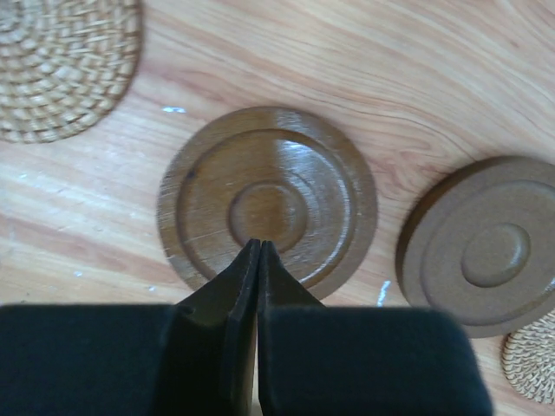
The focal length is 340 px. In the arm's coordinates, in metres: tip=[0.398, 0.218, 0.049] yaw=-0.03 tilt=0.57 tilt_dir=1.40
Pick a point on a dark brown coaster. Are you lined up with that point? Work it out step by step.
Dark brown coaster: at (272, 173)
Spot straight below the gripper: (258, 231)
Error right in the image ≈ 0.007 m
Error up in the image ≈ 0.029 m
Image right, in the arm's axes = (cos(yaw), sin(yaw)) = (cos(-0.03), sin(-0.03)) = (1.000, -0.030)
Image up, in the arm's axes = (-sin(yaw), cos(yaw)) = (0.030, 1.000)
Move = error right × image right + error up × image up = 0.007 × (1.000, -0.030) + 0.029 × (0.030, 1.000) = (0.008, 0.029) m
Goal = tip + move = (0.398, 0.218) + (0.008, 0.029) = (0.406, 0.247) m
Length of the move = √(0.008² + 0.029²) = 0.030 m
Lined up (within 0.02 m)? 0.030 ≥ 0.02, so no
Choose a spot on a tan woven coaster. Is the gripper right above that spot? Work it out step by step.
Tan woven coaster: at (70, 52)
Spot straight below the gripper: (258, 231)
Error right in the image ≈ -0.078 m
Error up in the image ≈ 0.083 m
Image right, in the arm's axes = (cos(yaw), sin(yaw)) = (cos(-0.03), sin(-0.03)) = (1.000, -0.030)
Image up, in the arm's axes = (-sin(yaw), cos(yaw)) = (0.030, 1.000)
Move = error right × image right + error up × image up = -0.078 × (1.000, -0.030) + 0.083 × (0.030, 1.000) = (-0.076, 0.085) m
Goal = tip + move = (0.398, 0.218) + (-0.076, 0.085) = (0.322, 0.303) m
Length of the move = √((-0.076)² + 0.085²) = 0.114 m
Lined up (within 0.02 m)? 0.114 ≥ 0.02, so no
